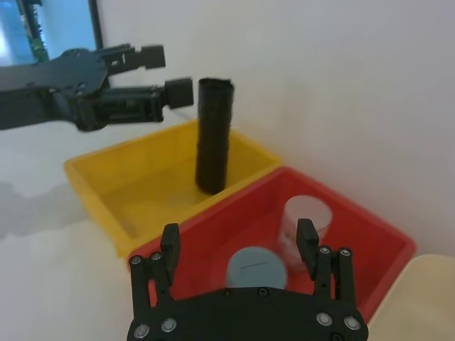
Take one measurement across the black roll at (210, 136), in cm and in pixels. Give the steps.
Physical size: about 3.9 cm
Opposite edges: (197, 136), (228, 136)
Apparent size = 228 - 197 = 31 px
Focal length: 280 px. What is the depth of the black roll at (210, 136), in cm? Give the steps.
Distance = focal length * physical size / apparent size = 280 * 3.9 / 31 = 35.2 cm
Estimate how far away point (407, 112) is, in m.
0.314
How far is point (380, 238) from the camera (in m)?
0.302
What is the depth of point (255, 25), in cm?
40.4
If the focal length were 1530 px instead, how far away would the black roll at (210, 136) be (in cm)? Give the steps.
Distance = focal length * physical size / apparent size = 1530 * 3.9 / 31 = 192.5 cm
